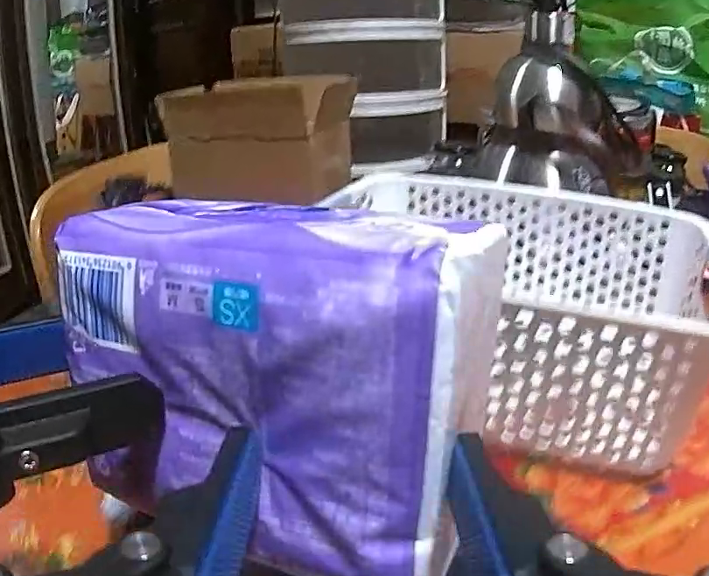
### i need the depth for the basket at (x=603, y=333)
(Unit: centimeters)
Roughly 25.5 centimetres

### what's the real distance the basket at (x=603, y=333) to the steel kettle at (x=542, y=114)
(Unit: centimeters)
Roughly 31.2 centimetres

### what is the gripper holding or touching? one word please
packet

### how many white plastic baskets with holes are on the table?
there is one white basket.

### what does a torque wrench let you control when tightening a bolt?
how tightly it's turned

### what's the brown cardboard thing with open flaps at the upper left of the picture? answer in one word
box

